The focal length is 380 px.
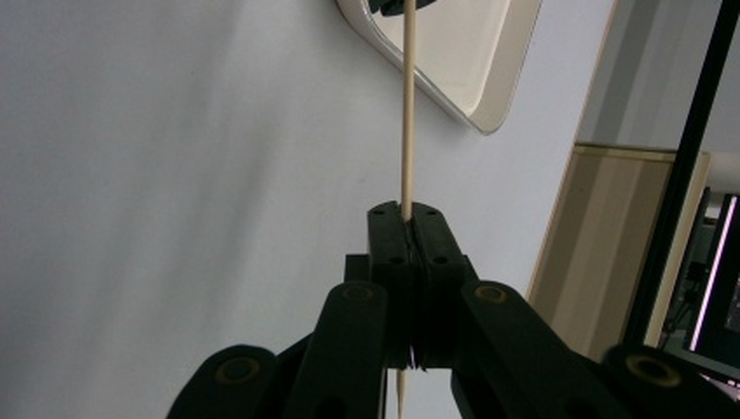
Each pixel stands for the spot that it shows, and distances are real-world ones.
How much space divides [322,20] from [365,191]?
74 millimetres

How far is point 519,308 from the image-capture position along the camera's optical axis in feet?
0.223

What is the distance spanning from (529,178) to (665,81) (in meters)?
1.322

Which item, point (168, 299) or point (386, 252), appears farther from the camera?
point (168, 299)

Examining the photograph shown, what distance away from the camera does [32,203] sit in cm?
8.9

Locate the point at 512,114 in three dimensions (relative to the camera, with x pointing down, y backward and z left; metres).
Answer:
(-0.072, -0.283, -0.108)

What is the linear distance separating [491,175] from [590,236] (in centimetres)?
126.4

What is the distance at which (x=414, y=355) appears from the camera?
8.5 centimetres

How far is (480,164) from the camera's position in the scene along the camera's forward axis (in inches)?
10.30

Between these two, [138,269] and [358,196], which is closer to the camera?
[138,269]

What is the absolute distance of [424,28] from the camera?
7.12 inches

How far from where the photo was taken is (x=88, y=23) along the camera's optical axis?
0.293ft

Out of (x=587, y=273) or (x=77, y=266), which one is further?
(x=587, y=273)

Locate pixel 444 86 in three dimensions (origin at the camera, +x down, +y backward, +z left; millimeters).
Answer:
(-67, -203, -41)

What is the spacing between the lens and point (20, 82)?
0.083 meters

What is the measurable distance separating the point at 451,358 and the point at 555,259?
148.6cm

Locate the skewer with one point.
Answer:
(405,105)

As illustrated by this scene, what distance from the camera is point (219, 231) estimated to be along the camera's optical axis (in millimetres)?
126
